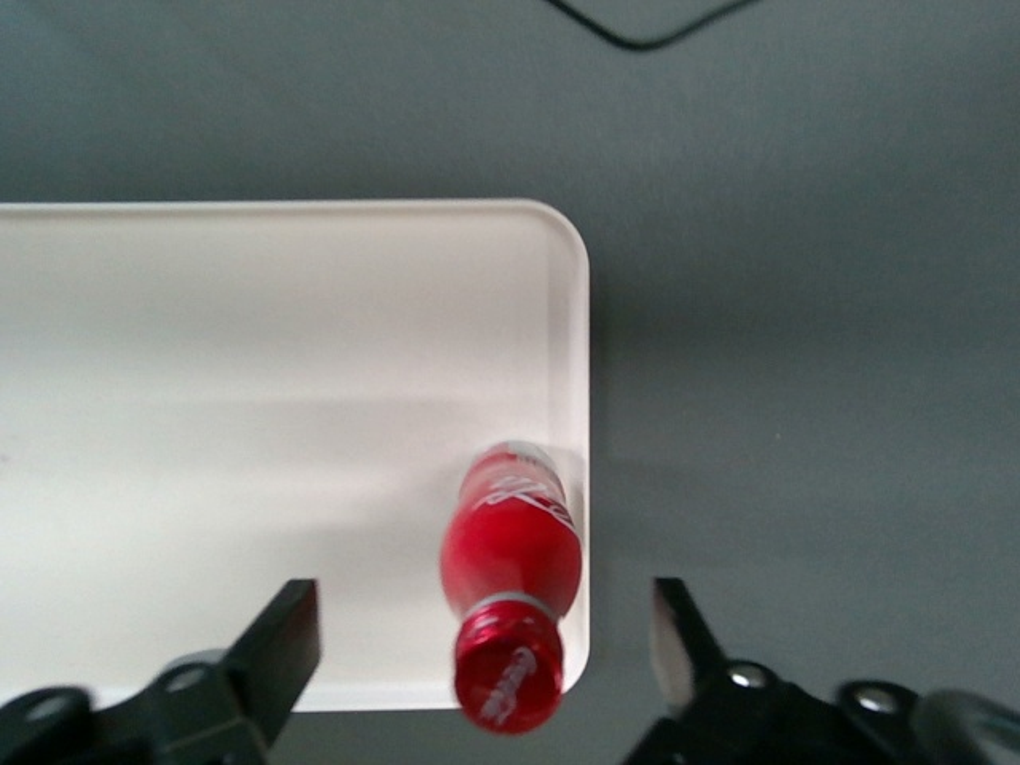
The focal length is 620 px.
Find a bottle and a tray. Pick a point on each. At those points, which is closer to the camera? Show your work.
Bottle: pixel (512, 545), depth ≈ 19.5 cm
Tray: pixel (252, 394), depth ≈ 31.8 cm
Comparison: 19.5 < 31.8
Closer to the camera: bottle
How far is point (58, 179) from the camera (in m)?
0.307
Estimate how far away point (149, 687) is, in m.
0.097
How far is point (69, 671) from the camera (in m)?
0.326
